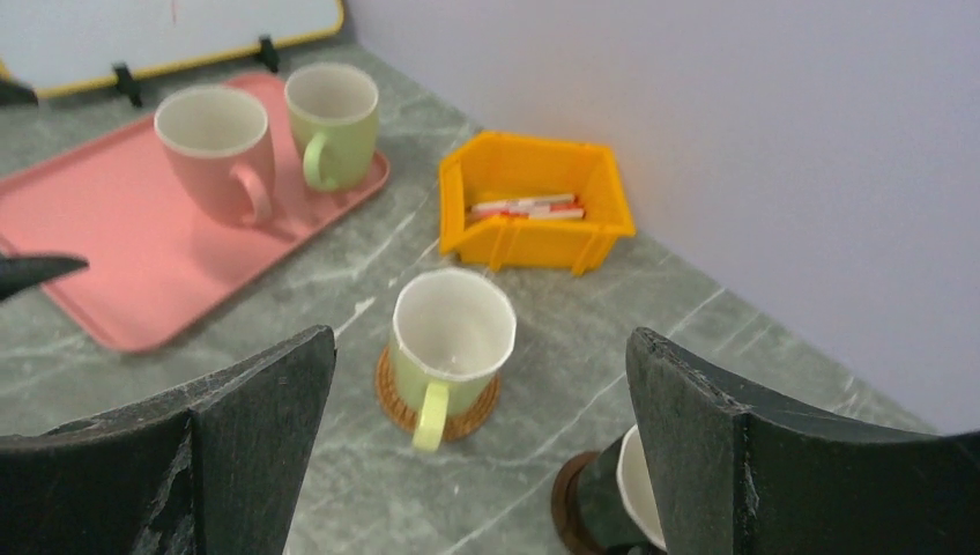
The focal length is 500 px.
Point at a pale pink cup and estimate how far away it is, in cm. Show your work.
Position in the image: (213, 118)
Opposite edges: (205, 85), (228, 224)
Apparent span = √((228 - 205)² + (224 - 85)²) = 141 px
Real span ≈ 11.9 cm
Depth = focal length · real span / apparent span = 500 · 11.9 / 141 = 42.2 cm
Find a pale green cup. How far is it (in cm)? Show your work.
Position in the image: (332, 91)
Opposite edges: (332, 63), (332, 191)
Apparent span = 191 - 63 = 128 px
Real span ≈ 11.9 cm
Depth = focal length · real span / apparent span = 500 · 11.9 / 128 = 46.5 cm
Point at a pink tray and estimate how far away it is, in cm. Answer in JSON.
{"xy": [171, 265], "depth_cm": 43.5}
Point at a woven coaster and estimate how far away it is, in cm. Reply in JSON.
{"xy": [399, 415], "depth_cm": 40.4}
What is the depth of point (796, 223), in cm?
48.0
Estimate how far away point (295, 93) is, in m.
0.455
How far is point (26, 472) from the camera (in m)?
0.053
